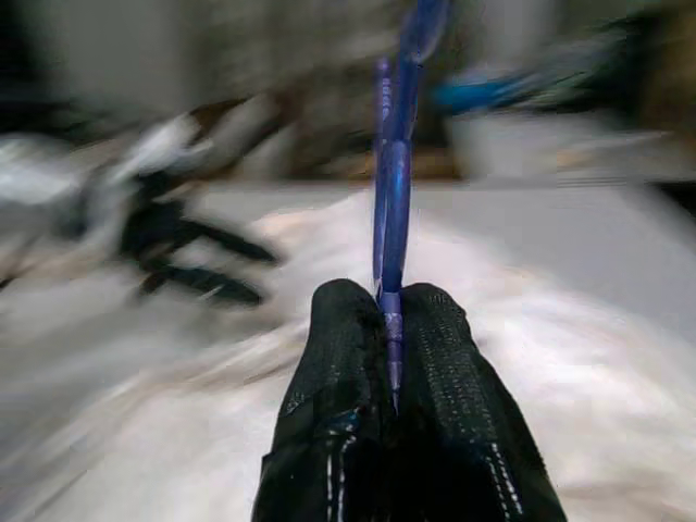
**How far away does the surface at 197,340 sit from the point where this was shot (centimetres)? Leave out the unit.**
36.2

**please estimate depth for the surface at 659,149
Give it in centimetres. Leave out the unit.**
80.8

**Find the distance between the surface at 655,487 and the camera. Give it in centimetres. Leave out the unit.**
20.1

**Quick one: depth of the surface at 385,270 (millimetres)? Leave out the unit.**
89

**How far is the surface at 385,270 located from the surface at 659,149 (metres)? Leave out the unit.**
0.936

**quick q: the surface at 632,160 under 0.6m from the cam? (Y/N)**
N

